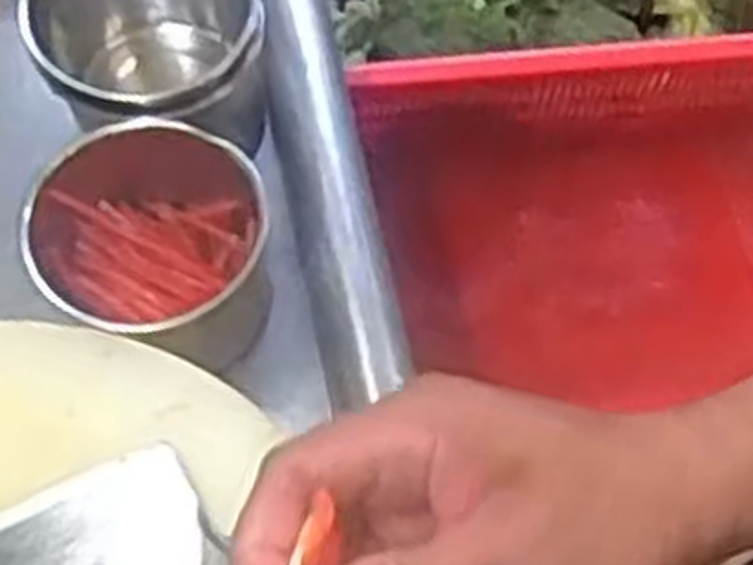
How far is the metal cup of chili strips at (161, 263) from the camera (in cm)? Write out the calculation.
Edge pixels: (163, 119), (163, 350)
Real size ~ 12.1 cm
Apparent size = 350 - 119 = 231 px
Focal length ~ 1280 px
Distance from the camera = focal length * real size / apparent size = 1280 * 12.1 / 231 = 67.0 cm
